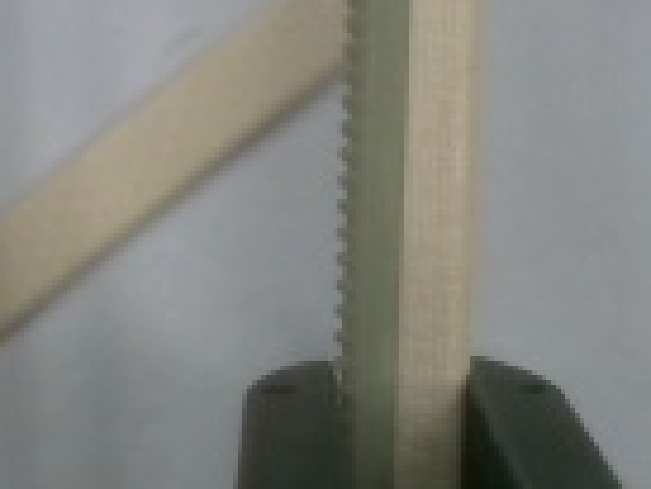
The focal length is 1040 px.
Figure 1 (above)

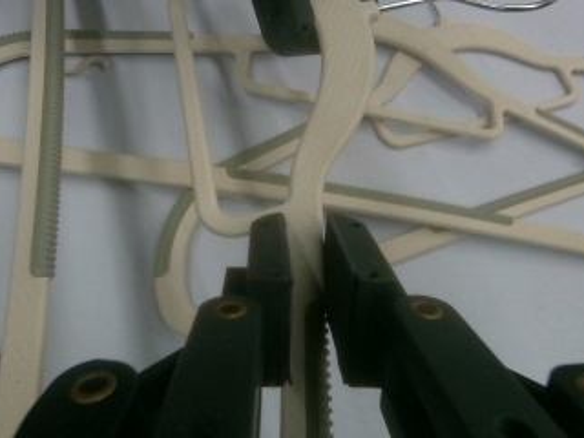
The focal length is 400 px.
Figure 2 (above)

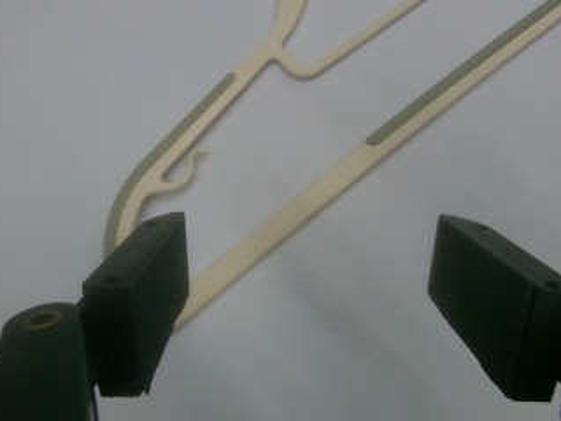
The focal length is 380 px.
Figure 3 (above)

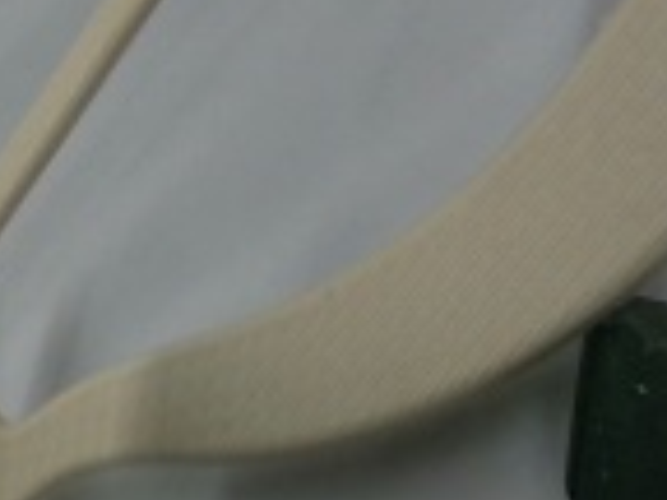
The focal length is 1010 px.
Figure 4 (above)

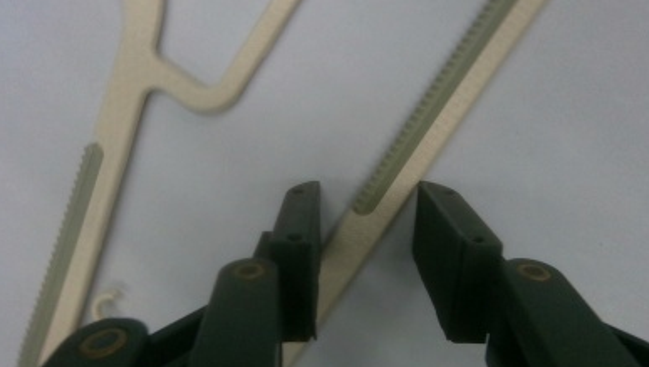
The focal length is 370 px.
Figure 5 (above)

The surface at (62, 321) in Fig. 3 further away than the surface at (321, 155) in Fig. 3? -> Nope
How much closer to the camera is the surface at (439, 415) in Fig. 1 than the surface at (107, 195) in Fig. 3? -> 9.4 cm
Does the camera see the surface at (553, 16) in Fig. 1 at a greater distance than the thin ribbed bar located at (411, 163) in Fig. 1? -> Yep
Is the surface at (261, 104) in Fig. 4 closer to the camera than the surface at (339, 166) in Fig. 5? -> Nope
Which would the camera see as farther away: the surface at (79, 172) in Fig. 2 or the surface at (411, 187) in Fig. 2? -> The surface at (411, 187) in Fig. 2
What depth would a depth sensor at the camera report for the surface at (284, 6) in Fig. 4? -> 15.6 cm
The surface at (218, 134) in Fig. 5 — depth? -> 10.8 cm
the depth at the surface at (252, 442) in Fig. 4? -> 12.1 cm
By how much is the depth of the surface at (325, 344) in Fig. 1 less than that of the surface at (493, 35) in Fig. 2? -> 13.3 cm
